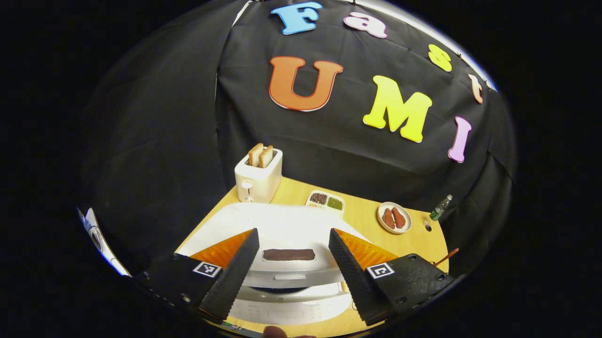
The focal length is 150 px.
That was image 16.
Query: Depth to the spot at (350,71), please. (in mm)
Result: The camera sees the spot at (350,71) at a depth of 467 mm.
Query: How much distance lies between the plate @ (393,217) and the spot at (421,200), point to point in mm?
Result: distance from the plate @ (393,217) to the spot at (421,200) is roughly 402 mm
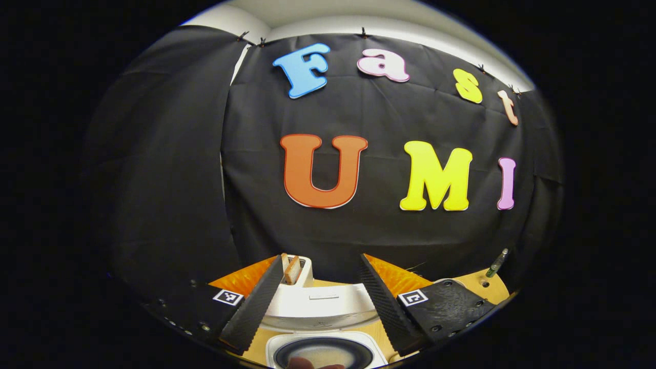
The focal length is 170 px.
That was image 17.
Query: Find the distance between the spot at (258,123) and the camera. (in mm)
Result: The range from the camera to the spot at (258,123) is 549 mm.
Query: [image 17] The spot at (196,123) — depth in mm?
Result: The camera depth at the spot at (196,123) is 397 mm.
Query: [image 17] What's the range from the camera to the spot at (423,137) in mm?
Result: The distance from the camera to the spot at (423,137) is 514 mm.
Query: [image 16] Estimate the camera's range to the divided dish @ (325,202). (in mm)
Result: The camera is separated from the divided dish @ (325,202) by 560 mm.
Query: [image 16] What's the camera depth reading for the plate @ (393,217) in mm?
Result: The plate @ (393,217) is at a depth of 508 mm.
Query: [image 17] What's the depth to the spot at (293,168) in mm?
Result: The depth of the spot at (293,168) is 574 mm.
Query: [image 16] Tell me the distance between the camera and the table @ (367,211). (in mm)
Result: The camera sees the table @ (367,211) at a depth of 554 mm.
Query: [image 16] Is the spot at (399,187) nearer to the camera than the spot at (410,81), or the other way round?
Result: Of the spot at (410,81) and the spot at (399,187), nearest the camera position is the spot at (410,81).
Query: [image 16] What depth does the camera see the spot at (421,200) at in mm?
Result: The depth of the spot at (421,200) is 690 mm.
